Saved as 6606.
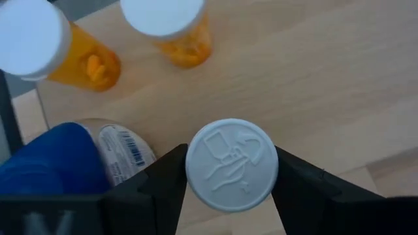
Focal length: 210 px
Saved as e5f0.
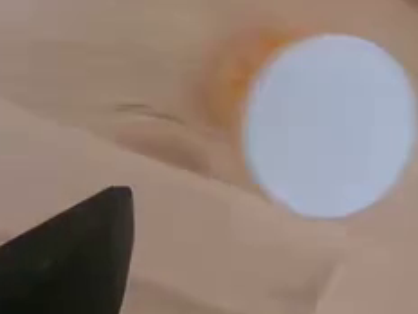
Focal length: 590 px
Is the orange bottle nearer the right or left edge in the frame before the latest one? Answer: left
